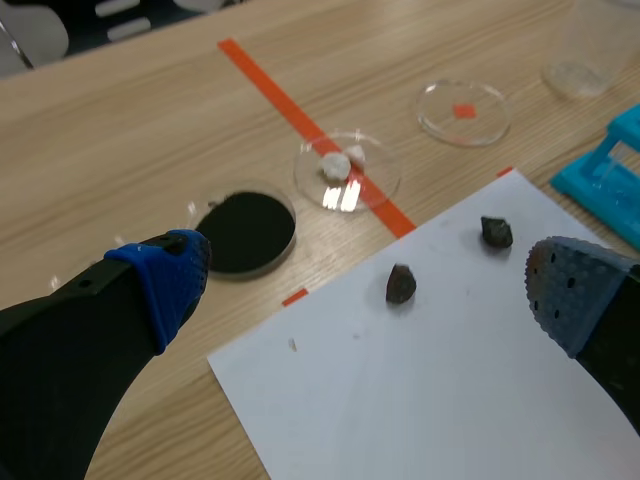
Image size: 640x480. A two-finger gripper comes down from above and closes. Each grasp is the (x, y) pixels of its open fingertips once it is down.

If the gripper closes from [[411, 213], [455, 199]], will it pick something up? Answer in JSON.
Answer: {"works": false, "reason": "misses"}

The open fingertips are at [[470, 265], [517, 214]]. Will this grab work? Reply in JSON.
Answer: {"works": true}

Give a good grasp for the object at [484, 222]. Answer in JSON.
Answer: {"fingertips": [[462, 220], [522, 255]]}

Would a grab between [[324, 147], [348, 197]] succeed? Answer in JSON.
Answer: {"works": true}

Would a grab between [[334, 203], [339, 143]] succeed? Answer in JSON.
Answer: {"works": false, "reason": "blocked"}

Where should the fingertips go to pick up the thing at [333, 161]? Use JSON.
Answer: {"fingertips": [[298, 156], [373, 185]]}

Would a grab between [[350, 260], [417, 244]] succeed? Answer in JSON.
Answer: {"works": false, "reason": "misses"}

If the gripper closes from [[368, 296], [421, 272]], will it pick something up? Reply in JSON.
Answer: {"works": true}

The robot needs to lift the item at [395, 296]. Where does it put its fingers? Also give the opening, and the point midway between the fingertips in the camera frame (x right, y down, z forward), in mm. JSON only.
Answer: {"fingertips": [[371, 285], [429, 290]], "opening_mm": 41, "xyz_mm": [54, 29, 276]}

